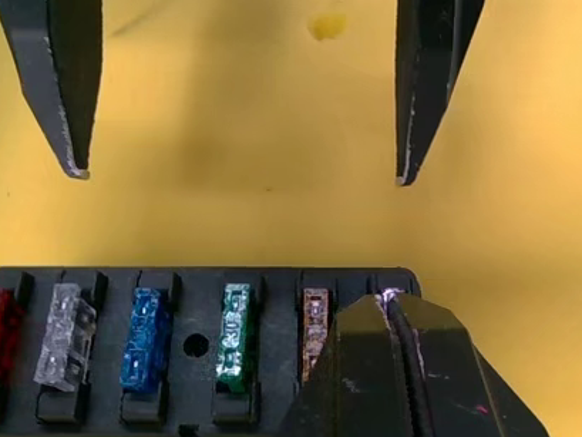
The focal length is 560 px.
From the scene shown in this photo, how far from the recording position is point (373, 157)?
0.154 meters

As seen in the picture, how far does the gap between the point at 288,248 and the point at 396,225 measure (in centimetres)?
2.9

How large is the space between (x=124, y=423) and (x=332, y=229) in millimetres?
70

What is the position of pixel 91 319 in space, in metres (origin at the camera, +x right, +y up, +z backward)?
(-0.038, -0.020, -0.108)

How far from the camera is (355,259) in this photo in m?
0.140

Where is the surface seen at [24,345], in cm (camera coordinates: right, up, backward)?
(-5.0, -2.4, -10.7)

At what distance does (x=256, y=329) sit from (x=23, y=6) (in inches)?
3.08

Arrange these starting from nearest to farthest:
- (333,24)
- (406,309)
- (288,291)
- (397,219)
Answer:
(406,309) < (288,291) < (397,219) < (333,24)

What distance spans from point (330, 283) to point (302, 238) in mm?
31

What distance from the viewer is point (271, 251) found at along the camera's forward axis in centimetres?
14.2

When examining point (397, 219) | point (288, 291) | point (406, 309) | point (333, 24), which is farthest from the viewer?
point (333, 24)

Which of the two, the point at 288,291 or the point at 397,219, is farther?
the point at 397,219

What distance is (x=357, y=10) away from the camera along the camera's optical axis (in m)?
0.184

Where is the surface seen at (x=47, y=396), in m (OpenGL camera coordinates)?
(-0.043, -0.032, -0.099)

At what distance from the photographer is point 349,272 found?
0.391 ft

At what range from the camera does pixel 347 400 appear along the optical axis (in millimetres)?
63

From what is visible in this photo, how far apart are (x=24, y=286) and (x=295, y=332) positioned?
54 millimetres

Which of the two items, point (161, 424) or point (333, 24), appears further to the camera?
point (333, 24)

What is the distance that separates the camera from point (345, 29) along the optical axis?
0.180m

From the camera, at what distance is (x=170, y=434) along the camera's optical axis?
3.87 inches

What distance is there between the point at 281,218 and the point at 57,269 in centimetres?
5.6

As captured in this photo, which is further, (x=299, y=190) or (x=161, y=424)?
(x=299, y=190)

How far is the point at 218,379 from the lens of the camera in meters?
0.099
